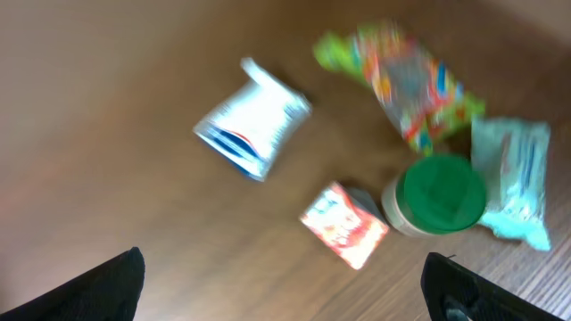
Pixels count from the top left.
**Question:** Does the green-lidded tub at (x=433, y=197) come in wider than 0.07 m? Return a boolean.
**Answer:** true

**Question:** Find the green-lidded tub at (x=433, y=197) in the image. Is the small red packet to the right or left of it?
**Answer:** left

